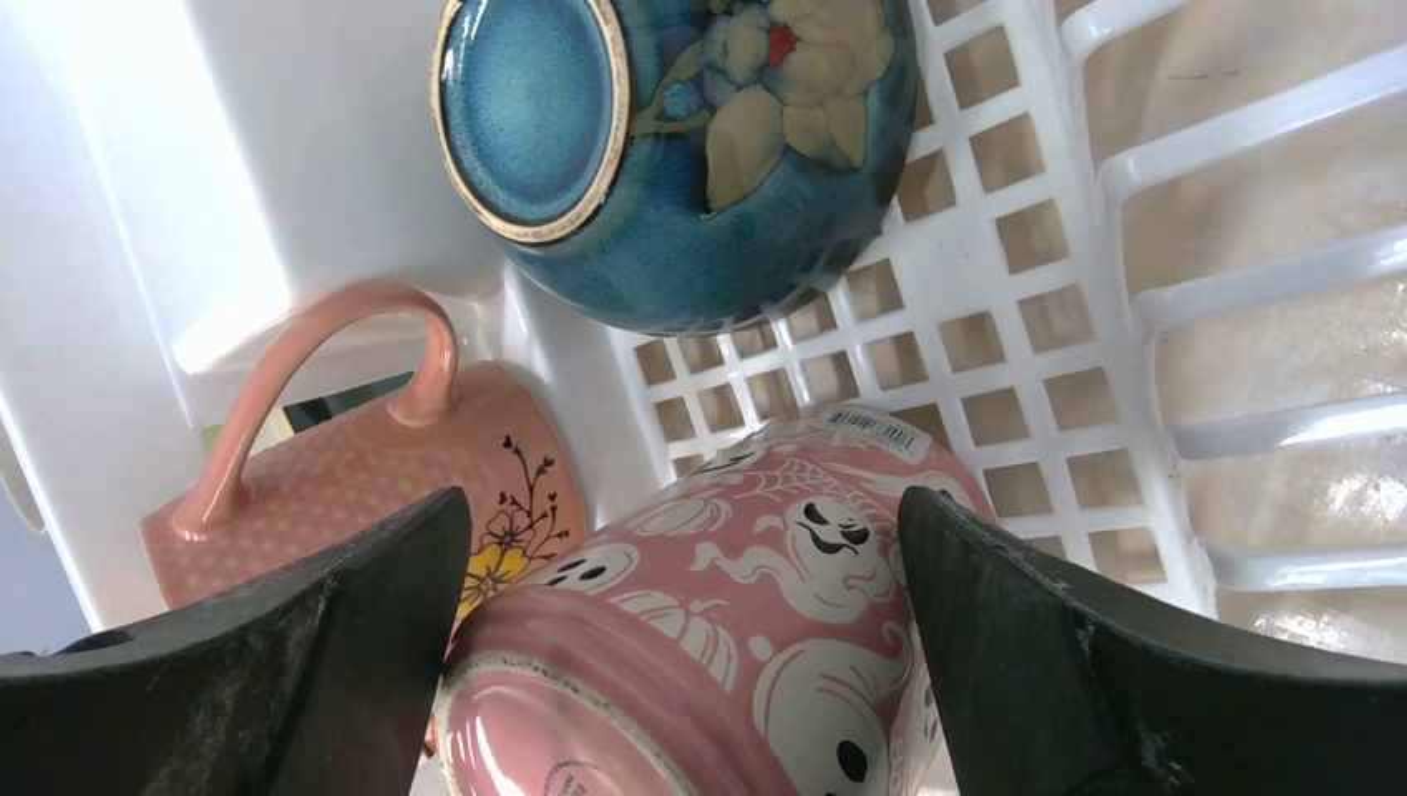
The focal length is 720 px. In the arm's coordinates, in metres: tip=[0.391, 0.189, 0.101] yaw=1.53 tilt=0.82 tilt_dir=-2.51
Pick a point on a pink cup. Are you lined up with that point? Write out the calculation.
Pink cup: pixel (691, 664)
Where the gripper would land, going straight down: (684, 501)
Gap right in the picture ≈ 0.027 m
Gap up in the picture ≈ -0.007 m
Picture right, in the arm's axes = (cos(yaw), sin(yaw)) = (cos(1.53), sin(1.53)) = (0.041, 0.999)
Picture up, in the arm's axes = (-sin(yaw), cos(yaw)) = (-0.999, 0.041)
Move = gap right * picture right + gap up * picture up = 0.027 * (0.041, 0.999) + (-0.007) * (-0.999, 0.041) = (0.008, 0.027) m
Target = tip + move = (0.391, 0.189) + (0.008, 0.027) = (0.399, 0.216) m
Distance to move = sqrt(0.008^2 + 0.027^2) = 0.028 m
Lined up (within 0.02 m)? 0.028 >= 0.02, so no
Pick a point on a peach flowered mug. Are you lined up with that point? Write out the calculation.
Peach flowered mug: pixel (457, 431)
Where the gripper would land, going straight down: (684, 501)
Gap right in the picture ≈ -0.086 m
Gap up in the picture ≈ -0.003 m
Picture right, in the arm's axes = (cos(yaw), sin(yaw)) = (cos(1.53), sin(1.53)) = (0.041, 0.999)
Picture up, in the arm's axes = (-sin(yaw), cos(yaw)) = (-0.999, 0.041)
Move = gap right * picture right + gap up * picture up = -0.086 * (0.041, 0.999) + (-0.003) * (-0.999, 0.041) = (-0.001, -0.086) m
Target = tip + move = (0.391, 0.189) + (-0.001, -0.086) = (0.390, 0.103) m
Distance to move = sqrt((-0.001)^2 + (-0.086)^2) = 0.086 m
Lined up (within 0.02 m)? 0.086 >= 0.02, so no
